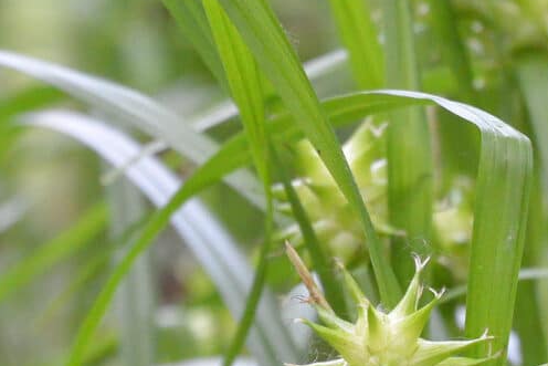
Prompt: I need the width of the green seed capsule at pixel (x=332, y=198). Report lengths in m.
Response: 0.020 m

